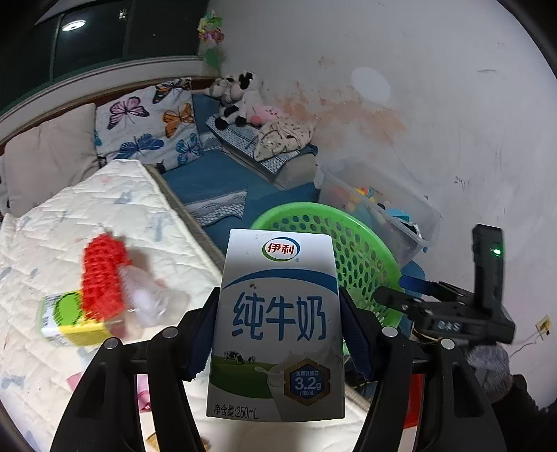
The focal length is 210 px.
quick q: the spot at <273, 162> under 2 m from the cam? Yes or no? yes
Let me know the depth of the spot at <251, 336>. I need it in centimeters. ~9.0 cm
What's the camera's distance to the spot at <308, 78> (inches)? ~33.2 in
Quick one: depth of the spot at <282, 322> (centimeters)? ~9.5 cm
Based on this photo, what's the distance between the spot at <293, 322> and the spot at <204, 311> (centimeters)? ~4.2 cm
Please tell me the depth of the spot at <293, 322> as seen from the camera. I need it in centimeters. ~9.6 cm
